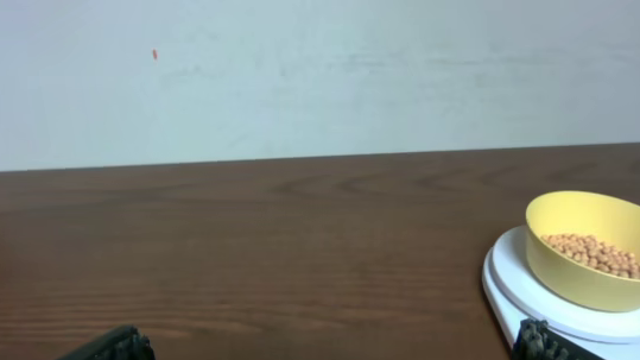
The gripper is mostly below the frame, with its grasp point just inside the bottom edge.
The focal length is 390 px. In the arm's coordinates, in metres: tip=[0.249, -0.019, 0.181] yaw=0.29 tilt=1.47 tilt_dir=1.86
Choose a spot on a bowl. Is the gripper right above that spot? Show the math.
Bowl: pixel (610, 248)
Going straight down, the gripper lands: below the image
Error right in the image ≈ 0.246 m
Error up in the image ≈ 0.210 m
Image right, in the arm's axes = (cos(yaw), sin(yaw)) = (cos(0.29), sin(0.29)) = (0.958, 0.286)
Image up, in the arm's axes = (-sin(yaw), cos(yaw)) = (-0.286, 0.958)
Move = error right * image right + error up * image up = 0.246 * (0.958, 0.286) + 0.210 * (-0.286, 0.958) = (0.176, 0.272) m
Goal = tip + move = (0.249, -0.019) + (0.176, 0.272) = (0.425, 0.253) m
Distance to move = sqrt(0.176^2 + 0.272^2) = 0.324 m
Lined up (within 0.02 m)? 0.324 >= 0.02, so no
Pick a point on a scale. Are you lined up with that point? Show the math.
Scale: pixel (521, 289)
Going straight down, the gripper lands: below the image
Error right in the image ≈ 0.152 m
Error up in the image ≈ 0.171 m
Image right, in the arm's axes = (cos(yaw), sin(yaw)) = (cos(0.29), sin(0.29)) = (0.958, 0.286)
Image up, in the arm's axes = (-sin(yaw), cos(yaw)) = (-0.286, 0.958)
Move = error right * image right + error up * image up = 0.152 * (0.958, 0.286) + 0.171 * (-0.286, 0.958) = (0.097, 0.207) m
Goal = tip + move = (0.249, -0.019) + (0.097, 0.207) = (0.346, 0.188) m
Distance to move = sqrt(0.097^2 + 0.207^2) = 0.229 m
Lined up (within 0.02 m)? 0.229 >= 0.02, so no
